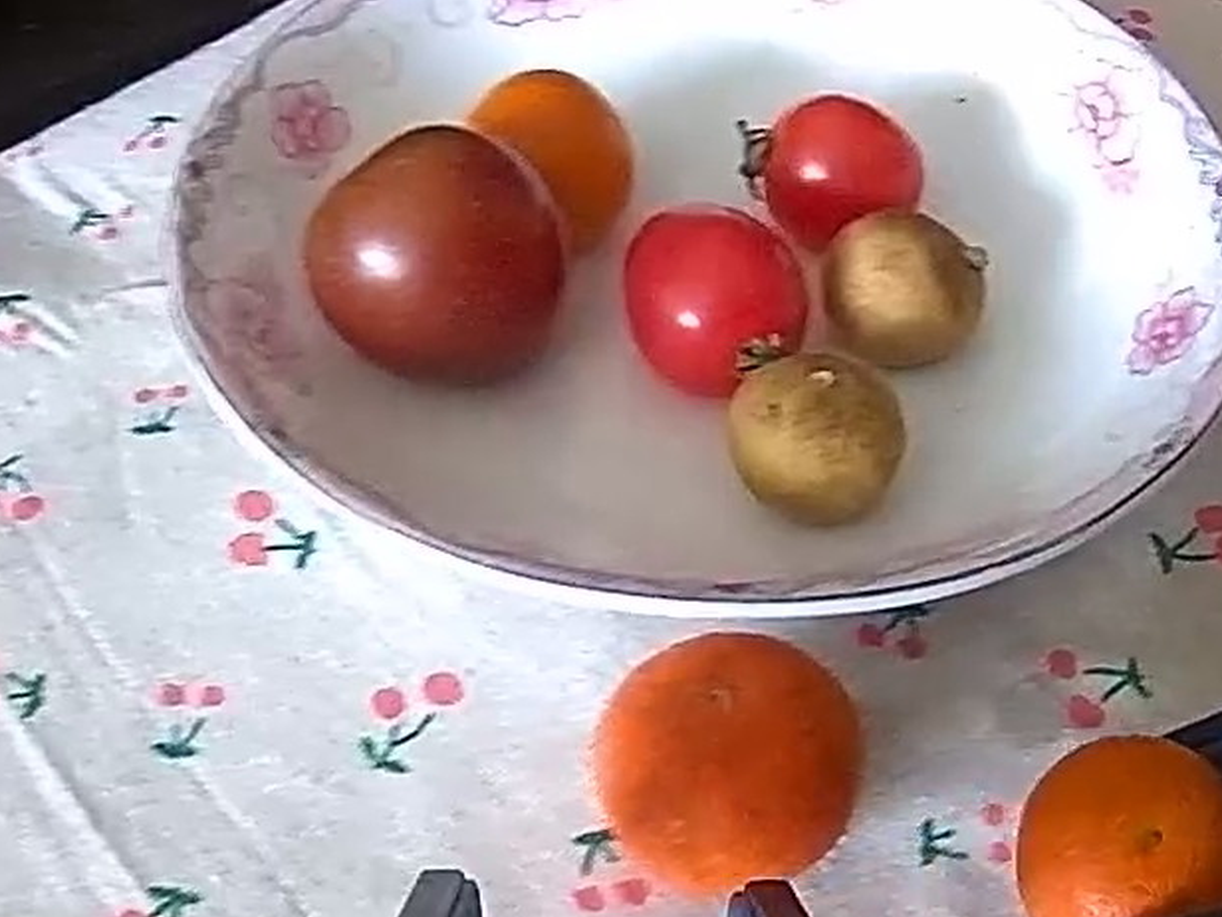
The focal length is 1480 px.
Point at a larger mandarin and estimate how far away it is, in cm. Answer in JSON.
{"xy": [727, 765], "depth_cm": 17.8}
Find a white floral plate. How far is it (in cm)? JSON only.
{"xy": [1169, 384], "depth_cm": 21.1}
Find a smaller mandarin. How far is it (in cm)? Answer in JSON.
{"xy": [1129, 844], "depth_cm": 16.1}
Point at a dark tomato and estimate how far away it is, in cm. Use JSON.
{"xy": [435, 255], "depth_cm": 21.5}
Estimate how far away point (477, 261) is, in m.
0.217
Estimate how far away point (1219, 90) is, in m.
0.298
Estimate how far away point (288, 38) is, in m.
0.260
